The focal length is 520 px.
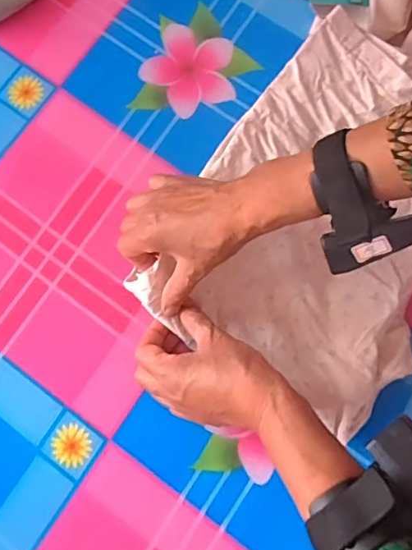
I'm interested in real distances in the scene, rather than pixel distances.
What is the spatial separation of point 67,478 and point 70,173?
11.05 inches

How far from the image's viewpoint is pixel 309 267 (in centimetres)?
50.1

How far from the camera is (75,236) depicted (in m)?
0.499

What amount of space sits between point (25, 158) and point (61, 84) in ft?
0.287

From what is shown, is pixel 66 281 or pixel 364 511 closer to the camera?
pixel 364 511

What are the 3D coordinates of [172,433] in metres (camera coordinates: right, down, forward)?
(-0.032, 0.137, 0.492)

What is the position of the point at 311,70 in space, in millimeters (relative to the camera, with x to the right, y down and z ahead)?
(104, -203, 494)

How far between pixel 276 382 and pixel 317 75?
29.7 cm

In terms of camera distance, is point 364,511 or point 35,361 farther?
point 35,361

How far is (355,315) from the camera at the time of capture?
495 millimetres

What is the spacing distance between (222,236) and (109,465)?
0.795 feet

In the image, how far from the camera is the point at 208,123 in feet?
1.707

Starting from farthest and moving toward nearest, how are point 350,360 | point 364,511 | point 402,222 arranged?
point 350,360 → point 402,222 → point 364,511

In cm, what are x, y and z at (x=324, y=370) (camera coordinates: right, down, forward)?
(10.1, 7.9, 48.6)

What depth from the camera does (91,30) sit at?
50.9 cm

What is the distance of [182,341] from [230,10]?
351mm

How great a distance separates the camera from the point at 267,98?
0.495 m

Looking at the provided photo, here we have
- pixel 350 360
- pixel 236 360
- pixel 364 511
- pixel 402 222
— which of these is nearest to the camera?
pixel 364 511

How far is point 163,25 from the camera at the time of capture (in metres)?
0.515

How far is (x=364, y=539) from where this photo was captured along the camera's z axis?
334 mm

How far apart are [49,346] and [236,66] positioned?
1.108 feet

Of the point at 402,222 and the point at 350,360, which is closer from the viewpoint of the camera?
the point at 402,222

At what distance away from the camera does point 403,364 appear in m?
0.496
